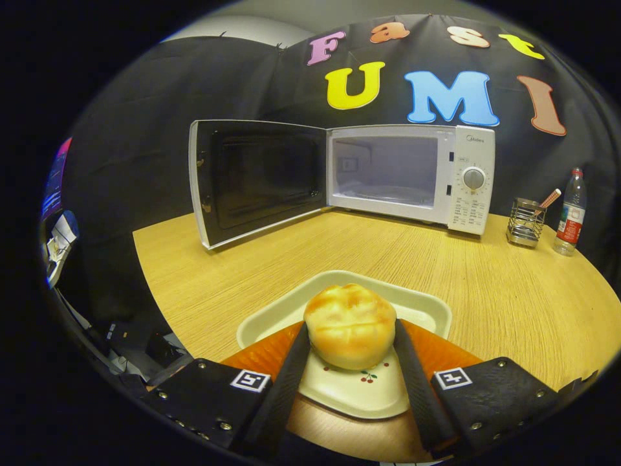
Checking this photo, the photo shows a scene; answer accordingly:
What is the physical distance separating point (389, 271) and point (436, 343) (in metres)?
0.181

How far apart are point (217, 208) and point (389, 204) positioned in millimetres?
345

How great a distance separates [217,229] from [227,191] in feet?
0.240

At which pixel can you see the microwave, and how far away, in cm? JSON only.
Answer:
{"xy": [408, 175], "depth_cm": 48.7}

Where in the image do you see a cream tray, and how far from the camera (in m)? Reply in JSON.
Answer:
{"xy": [269, 321], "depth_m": 0.183}

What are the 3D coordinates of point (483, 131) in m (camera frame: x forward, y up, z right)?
(0.237, 0.218, 0.289)

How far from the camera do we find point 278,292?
0.239 m

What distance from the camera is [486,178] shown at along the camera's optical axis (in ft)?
0.882

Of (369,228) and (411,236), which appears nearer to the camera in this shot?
(411,236)

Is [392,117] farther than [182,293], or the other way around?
[392,117]

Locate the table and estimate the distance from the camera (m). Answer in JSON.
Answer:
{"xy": [501, 284], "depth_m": 0.189}

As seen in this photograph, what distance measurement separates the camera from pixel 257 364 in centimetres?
8.5

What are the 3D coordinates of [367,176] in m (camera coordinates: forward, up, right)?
(0.581, 0.191, 0.159)

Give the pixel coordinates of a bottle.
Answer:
(571, 214)

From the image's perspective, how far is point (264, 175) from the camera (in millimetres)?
379

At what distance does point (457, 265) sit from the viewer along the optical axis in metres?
0.256

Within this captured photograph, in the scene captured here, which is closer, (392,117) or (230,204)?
(230,204)

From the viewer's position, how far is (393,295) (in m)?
0.199

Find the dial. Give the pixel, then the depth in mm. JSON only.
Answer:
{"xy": [474, 179], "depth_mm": 282}

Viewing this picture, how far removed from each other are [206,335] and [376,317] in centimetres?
17.3

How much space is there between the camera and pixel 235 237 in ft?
1.201

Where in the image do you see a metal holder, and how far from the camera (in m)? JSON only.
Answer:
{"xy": [524, 222], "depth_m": 0.274}

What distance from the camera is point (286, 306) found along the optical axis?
198 millimetres
